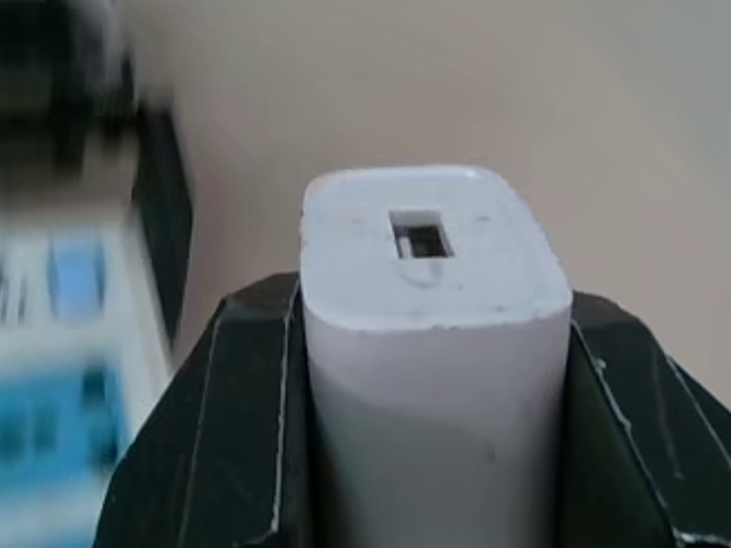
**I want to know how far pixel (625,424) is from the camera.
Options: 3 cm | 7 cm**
7 cm

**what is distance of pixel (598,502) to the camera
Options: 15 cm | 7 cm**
7 cm

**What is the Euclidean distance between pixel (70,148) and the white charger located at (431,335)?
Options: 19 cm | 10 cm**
19 cm

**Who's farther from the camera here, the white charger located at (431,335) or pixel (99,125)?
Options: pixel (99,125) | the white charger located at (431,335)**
pixel (99,125)

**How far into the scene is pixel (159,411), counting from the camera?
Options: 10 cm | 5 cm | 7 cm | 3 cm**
7 cm

